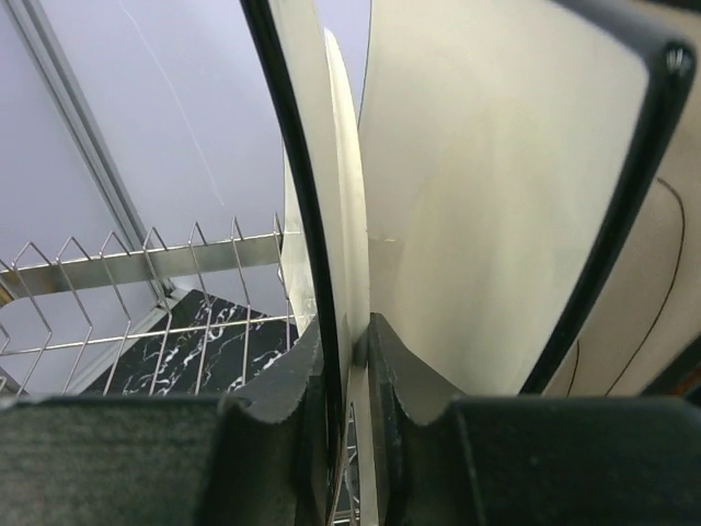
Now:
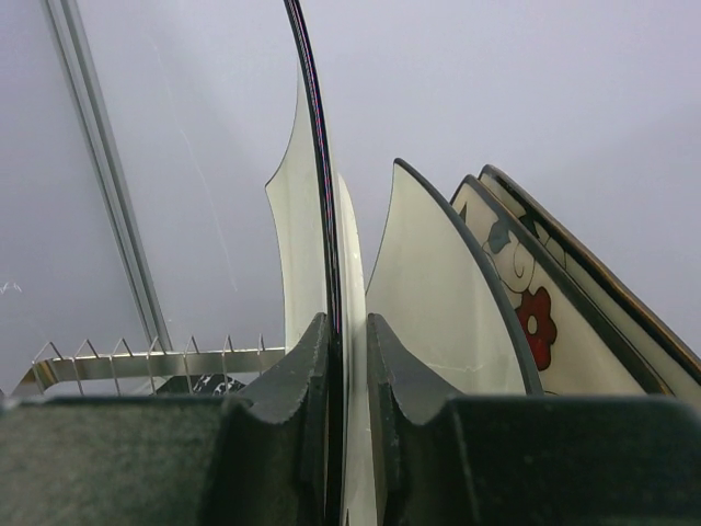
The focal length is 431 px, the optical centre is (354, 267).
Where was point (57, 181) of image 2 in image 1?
[0, 95]
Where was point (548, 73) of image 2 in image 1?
out of view
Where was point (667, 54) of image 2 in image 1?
out of view
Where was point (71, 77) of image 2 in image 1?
out of view
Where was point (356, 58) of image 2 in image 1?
out of view
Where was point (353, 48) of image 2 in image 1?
out of view
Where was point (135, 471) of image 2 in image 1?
on the gripper
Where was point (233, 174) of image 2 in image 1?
[196, 61]
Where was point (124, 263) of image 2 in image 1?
[100, 190]
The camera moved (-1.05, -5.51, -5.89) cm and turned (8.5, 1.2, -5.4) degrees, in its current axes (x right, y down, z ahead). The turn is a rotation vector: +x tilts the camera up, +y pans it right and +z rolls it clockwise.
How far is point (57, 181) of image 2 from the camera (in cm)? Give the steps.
In image 1: (0, 95)
Lens distortion: small
With the camera's turn undone = (0, 95) rotated by (-8.5, -1.2, 5.4) degrees = (18, 132)
Parallax in y = 132 − 181 = -49 px
Pixels from centre = 132 − 267 = -135 px
Depth = (focal length × move down − pixels from centre × move ahead) ÷ parallax = (431 × (-5.51) − (-135) × (-5.89)) ÷ (-49) = (-2374.81 − 795.15) ÷ (-49) = -3169.96 ÷ (-49) = 64.7 cm
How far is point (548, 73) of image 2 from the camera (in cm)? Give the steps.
In image 1: out of view, so can't triangulate
Depth ≈ 35.7 cm
